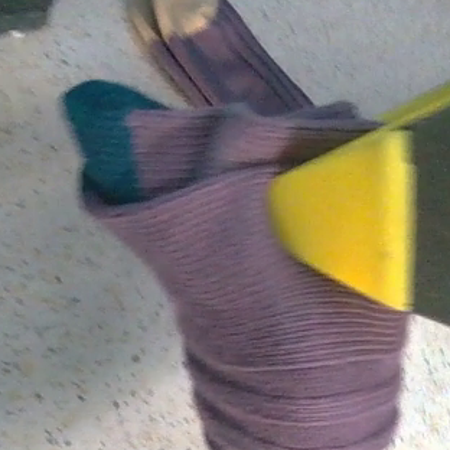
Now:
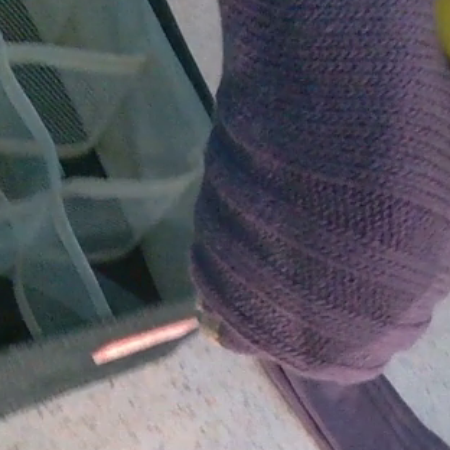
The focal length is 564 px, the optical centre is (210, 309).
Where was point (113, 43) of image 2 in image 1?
out of view
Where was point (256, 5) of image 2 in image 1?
moved
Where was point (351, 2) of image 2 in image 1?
moved
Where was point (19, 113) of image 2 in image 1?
out of view
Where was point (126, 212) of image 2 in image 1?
out of view
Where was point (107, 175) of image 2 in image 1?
out of view
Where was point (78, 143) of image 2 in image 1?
out of view
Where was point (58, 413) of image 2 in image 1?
out of view
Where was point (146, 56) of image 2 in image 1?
out of view
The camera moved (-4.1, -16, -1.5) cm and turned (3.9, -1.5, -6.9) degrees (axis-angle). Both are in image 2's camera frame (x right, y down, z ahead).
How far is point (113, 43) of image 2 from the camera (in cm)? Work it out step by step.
In image 1: out of view, so can't triangulate
Depth ≈ 27.5 cm
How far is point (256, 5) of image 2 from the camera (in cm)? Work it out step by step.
In image 1: it moved, so can't triangulate
Depth ≈ 9.2 cm
